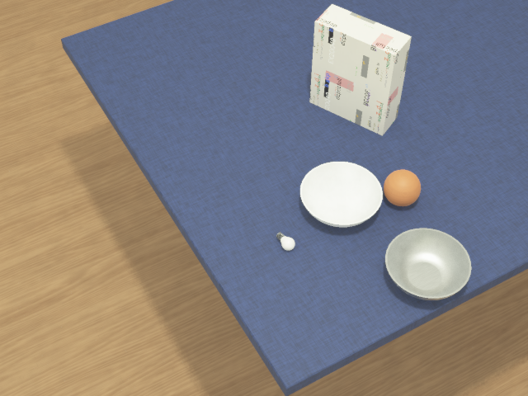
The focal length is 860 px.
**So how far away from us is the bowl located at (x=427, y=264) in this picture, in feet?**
approximately 5 feet

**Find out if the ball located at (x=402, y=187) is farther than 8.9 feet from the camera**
no

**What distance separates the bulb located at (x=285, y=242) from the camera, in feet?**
approximately 5 feet

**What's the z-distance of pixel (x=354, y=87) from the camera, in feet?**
approximately 5 feet

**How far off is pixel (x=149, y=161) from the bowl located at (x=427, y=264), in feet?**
approximately 2 feet

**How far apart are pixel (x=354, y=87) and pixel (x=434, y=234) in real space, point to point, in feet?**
approximately 1 foot

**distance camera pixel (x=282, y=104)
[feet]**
approximately 6 feet

